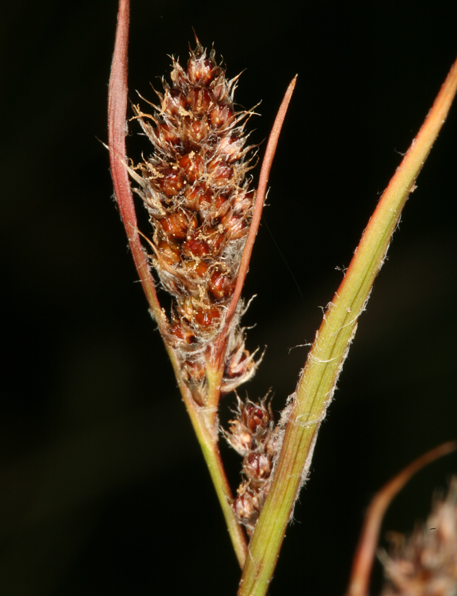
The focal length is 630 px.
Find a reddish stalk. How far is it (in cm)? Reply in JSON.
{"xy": [248, 250], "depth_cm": 3.8}
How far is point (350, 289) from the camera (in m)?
0.038
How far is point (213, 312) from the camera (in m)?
0.041
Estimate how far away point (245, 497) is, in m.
0.041
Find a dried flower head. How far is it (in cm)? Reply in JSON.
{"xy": [197, 210], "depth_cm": 3.9}
